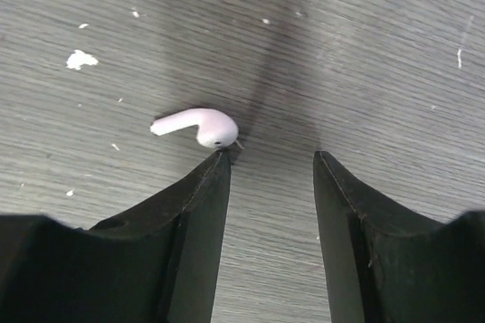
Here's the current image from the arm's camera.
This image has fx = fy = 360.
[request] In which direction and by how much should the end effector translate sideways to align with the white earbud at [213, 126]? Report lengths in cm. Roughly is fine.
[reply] 2 to the left
